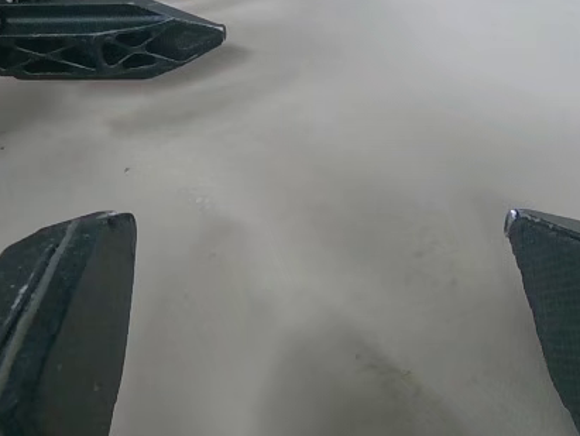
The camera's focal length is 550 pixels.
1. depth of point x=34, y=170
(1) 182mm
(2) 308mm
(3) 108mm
1
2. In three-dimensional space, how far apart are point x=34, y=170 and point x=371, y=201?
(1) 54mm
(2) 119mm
2
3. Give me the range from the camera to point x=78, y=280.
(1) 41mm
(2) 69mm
2
